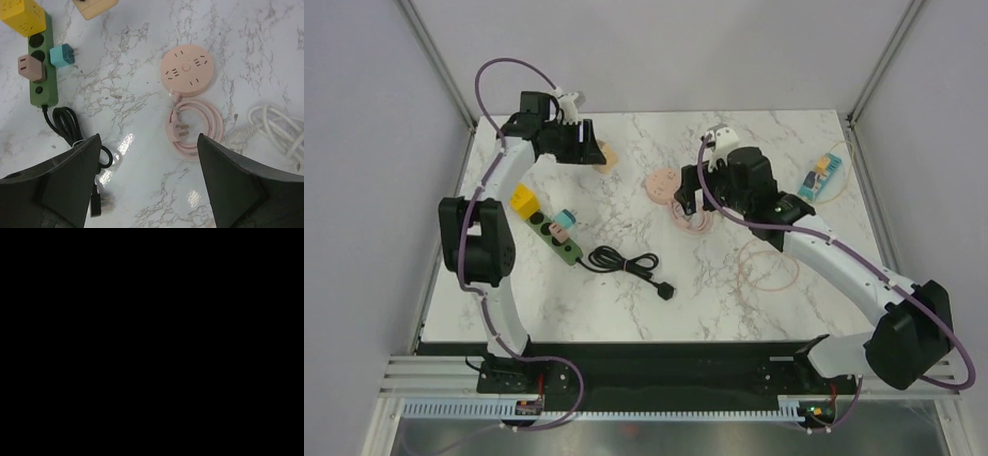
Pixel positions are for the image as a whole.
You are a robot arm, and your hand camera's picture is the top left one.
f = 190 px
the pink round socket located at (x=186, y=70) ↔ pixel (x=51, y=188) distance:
12.4 inches.
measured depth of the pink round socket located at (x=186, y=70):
13.8 inches.
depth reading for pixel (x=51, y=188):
3.0 inches.
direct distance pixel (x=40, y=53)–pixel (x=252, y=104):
18.0 inches.
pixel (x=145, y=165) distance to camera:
13.7 inches.
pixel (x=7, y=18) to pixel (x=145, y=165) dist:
15.9 inches.
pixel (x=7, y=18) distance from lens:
14.7 inches.
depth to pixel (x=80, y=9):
9.5 inches.
